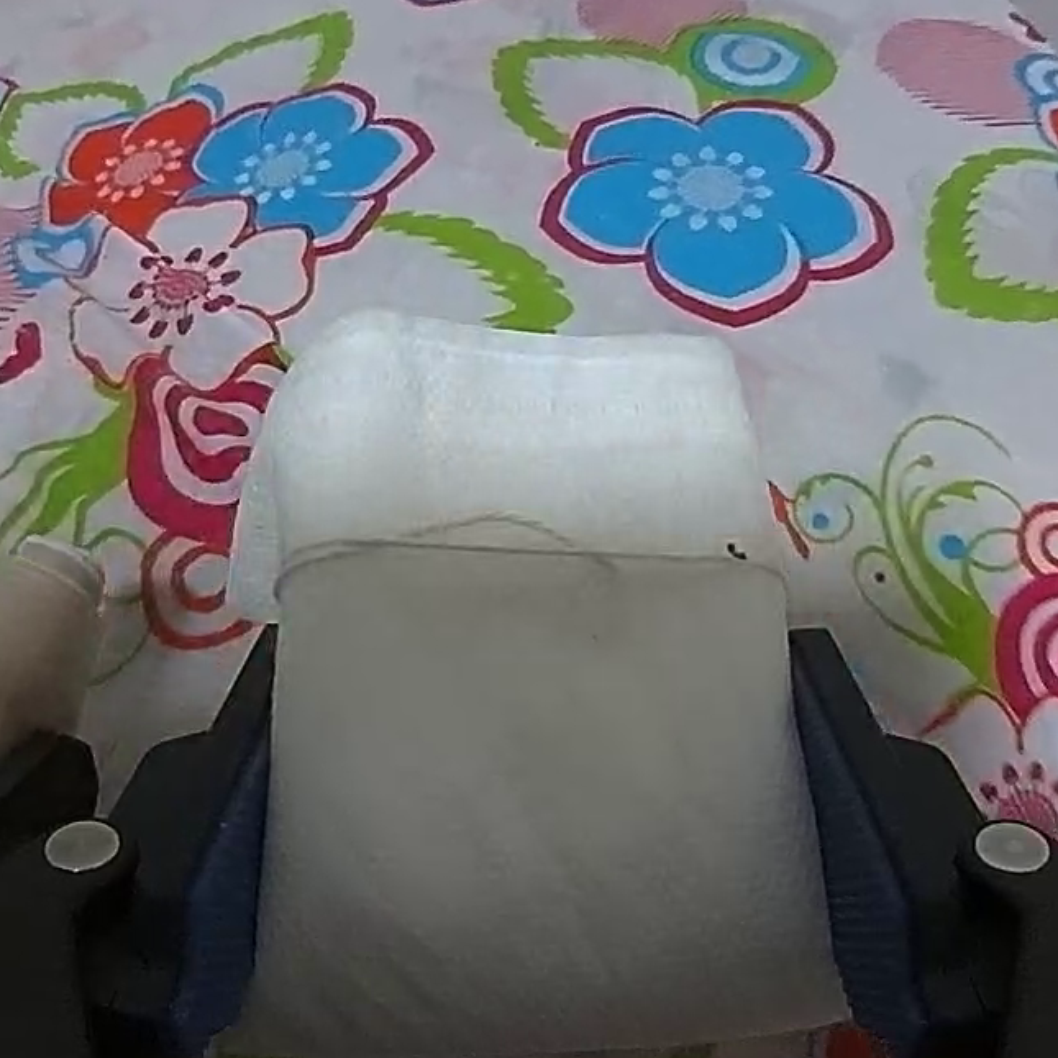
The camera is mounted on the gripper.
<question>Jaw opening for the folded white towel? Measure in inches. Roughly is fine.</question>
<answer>2</answer>
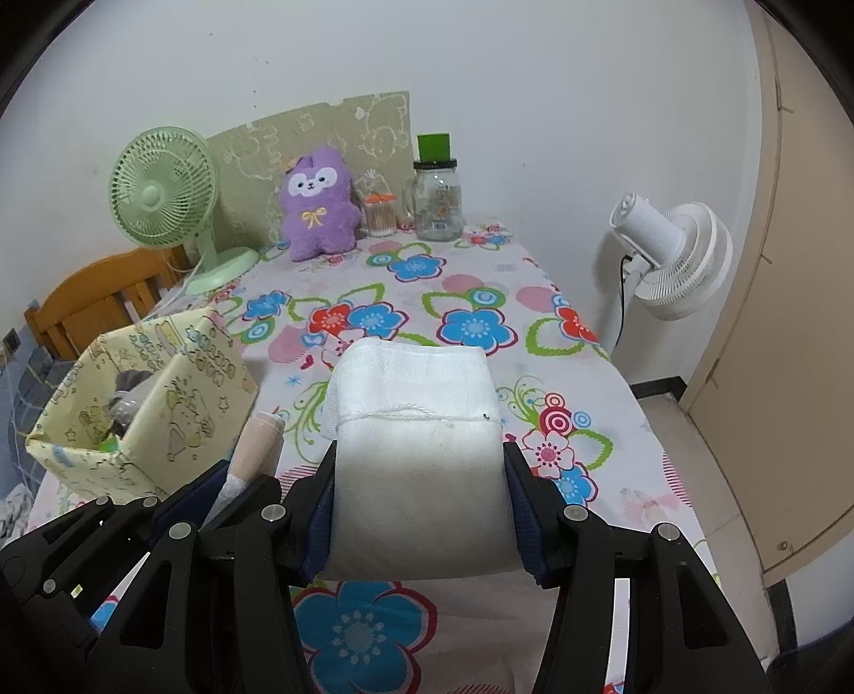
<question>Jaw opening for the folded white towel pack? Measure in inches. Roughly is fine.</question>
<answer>2</answer>
